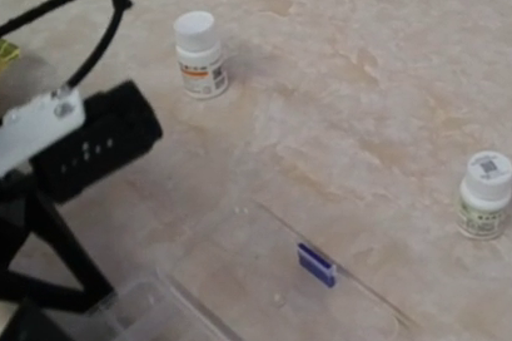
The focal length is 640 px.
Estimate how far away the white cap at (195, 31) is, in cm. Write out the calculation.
True size ≈ 2.8 cm
Endpoints: (175, 36), (214, 28)
Size in the image = √((214 - 175)² + (36 - 28)²) = 40 px
Depth = focal length · true size / size in the image = 640 · 2.8 / 40 = 44.8 cm
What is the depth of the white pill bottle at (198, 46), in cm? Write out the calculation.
True size ≈ 6.4 cm
Endpoints: (191, 11), (208, 97)
Size in the image = √((208 - 191)² + (97 - 11)²) = 88 px
Depth = focal length · true size / size in the image = 640 · 6.4 / 88 = 46.5 cm
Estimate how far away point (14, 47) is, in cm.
46.8
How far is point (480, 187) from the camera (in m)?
0.344
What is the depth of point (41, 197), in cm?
30.2
